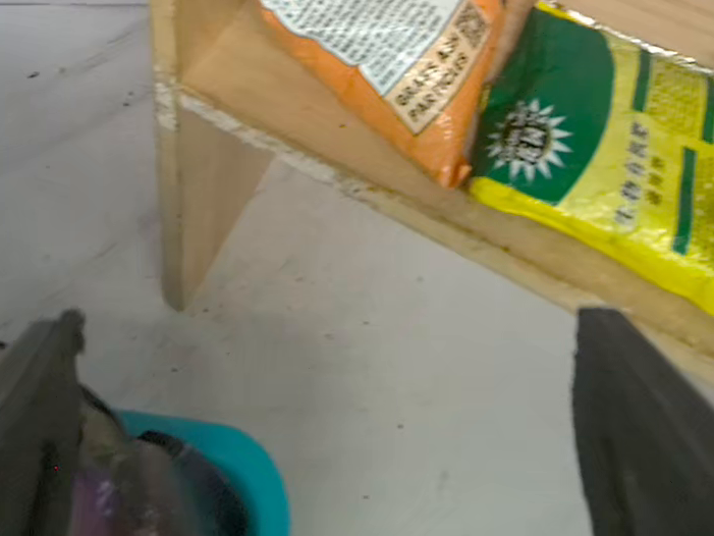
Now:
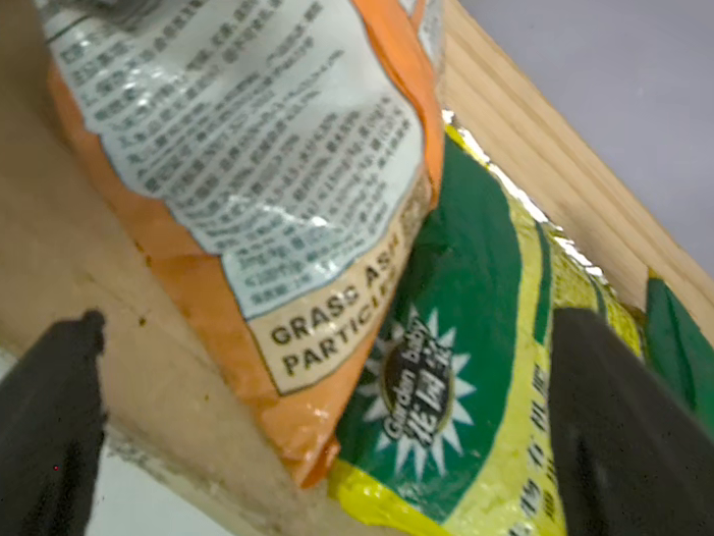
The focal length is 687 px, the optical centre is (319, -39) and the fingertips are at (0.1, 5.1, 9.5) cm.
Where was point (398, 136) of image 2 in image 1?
out of view
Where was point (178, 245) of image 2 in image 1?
[338, 69]
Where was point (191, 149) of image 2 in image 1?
[317, 9]
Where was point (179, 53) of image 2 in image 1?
out of view
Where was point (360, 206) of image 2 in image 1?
[418, 17]
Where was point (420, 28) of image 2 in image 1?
out of view
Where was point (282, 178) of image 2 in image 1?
[367, 12]
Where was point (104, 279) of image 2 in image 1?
[315, 108]
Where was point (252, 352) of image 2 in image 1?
[392, 116]
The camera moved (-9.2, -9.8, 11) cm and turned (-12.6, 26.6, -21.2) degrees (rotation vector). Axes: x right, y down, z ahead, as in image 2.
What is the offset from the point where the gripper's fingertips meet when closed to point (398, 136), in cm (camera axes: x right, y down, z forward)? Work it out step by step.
Same point in image 1: out of view, so can't triangulate
Depth by eye ≈ 16.1 cm
Right of the camera ≈ 1.9 cm
Down from the camera ≈ 3.8 cm
Offset = (right, down, depth) - fingertips = (1.9, 3.8, 16.1) - (0.1, 5.1, 9.5) = (1.8, -1.3, 6.6) cm
Between the fingers? no
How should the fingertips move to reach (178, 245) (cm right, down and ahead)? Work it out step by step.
Same point in image 1: (338, 69)
Lens distortion: small
Corrected for the turn = (338, 69) rotated by (12.6, -26.6, 21.2) degrees = (-10, -143)
Disparity in y = -143 - 245 = -388 px
Pixels from centre = -143 - (-39) = -104 px
Depth = (focal length × move down - pixels from centre × move ahead) / disparity = (687 × (-9.8) - (-104) × 11) / (-388) = (-6732.6 - (-1144)) / (-388) = -5588.6 / (-388) = 14.4 cm
Right of the camera ≈ -3.0 cm
Down from the camera ≈ 5.5 cm
Offset = (right, down, depth) - fingertips = (-3.0, 5.5, 14.4) - (0.1, 5.1, 9.5) = (-3.1, 0.4, 4.9) cm
Between the fingers? no
